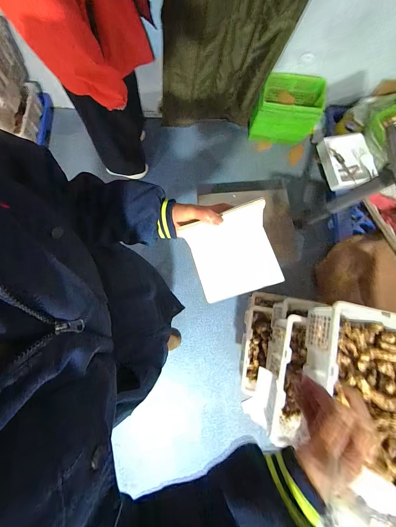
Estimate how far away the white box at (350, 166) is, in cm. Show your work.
Opposite edges: (332, 136), (350, 188)
Actual span ≈ 31.7 cm
Apparent span = √((350 - 332)² + (188 - 136)²) = 55 px
Focal length ≈ 230 px
Depth = focal length · actual span / apparent span = 230 · 31.7 / 55 = 132.6 cm
